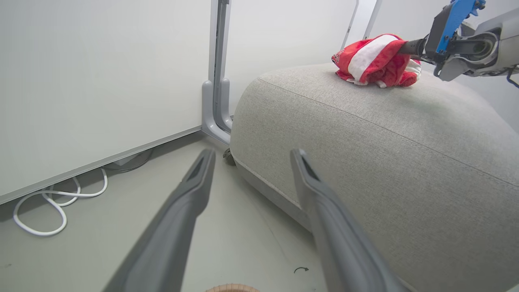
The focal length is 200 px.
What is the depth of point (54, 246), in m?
0.380
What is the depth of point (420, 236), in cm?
27.3
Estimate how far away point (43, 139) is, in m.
0.388
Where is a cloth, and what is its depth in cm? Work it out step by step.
Position in the image: (368, 61)
Opposite edges: (375, 38), (377, 85)
Apparent size = sqrt((377 - 375)**2 + (85 - 38)**2) = 47 px
Actual size ~ 8.7 cm
Depth = focal length * actual size / apparent size = 200 * 8.7 / 47 = 37.0 cm
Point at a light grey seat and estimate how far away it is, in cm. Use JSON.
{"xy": [411, 147], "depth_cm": 27.5}
